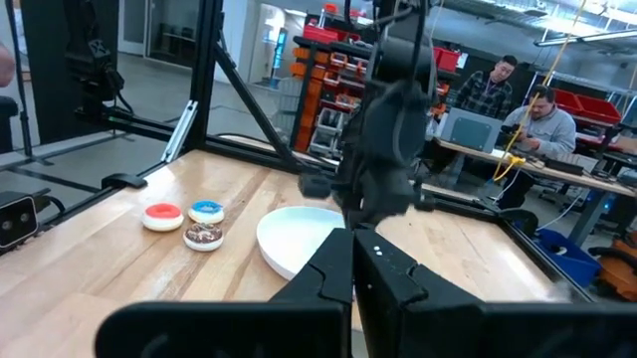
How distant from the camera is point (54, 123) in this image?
2.24 m

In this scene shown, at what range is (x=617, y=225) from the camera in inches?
111.69

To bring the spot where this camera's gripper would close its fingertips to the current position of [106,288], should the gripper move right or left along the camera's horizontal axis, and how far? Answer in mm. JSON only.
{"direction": "left", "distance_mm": 215}

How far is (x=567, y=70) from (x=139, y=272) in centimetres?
489.9

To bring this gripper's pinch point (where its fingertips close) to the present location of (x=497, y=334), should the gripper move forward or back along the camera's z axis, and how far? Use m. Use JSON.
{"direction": "back", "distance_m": 0.074}

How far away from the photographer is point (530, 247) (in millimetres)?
618

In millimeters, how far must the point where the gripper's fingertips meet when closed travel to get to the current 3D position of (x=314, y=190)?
278

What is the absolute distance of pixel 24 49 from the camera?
6.371 ft

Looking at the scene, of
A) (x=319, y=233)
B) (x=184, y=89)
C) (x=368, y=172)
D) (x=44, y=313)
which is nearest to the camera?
(x=44, y=313)

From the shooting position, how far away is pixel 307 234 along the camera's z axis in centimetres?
48.0

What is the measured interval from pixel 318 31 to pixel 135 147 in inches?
68.31

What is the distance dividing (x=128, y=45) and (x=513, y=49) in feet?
15.64

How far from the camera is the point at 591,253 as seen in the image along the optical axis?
7.188 feet

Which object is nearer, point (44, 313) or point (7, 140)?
point (44, 313)

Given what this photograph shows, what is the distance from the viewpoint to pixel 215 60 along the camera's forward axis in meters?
0.66

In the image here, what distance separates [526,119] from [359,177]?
210.9 cm

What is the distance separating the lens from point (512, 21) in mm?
3687

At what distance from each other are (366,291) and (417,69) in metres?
0.33

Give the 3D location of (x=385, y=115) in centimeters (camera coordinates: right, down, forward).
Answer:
(6.3, -6.3, 31.3)

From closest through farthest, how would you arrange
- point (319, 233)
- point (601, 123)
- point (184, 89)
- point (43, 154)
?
point (319, 233) < point (43, 154) < point (601, 123) < point (184, 89)

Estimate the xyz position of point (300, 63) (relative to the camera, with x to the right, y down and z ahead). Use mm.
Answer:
(-148, -857, 2345)

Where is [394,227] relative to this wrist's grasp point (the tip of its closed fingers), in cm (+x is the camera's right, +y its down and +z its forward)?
(12.4, 6.6, 48.0)

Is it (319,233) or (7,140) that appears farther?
(7,140)

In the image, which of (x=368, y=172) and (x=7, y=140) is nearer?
(x=368, y=172)

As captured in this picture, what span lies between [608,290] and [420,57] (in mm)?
2567

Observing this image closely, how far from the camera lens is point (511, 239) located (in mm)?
669

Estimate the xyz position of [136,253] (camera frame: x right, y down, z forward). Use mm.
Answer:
(-208, 81, 363)
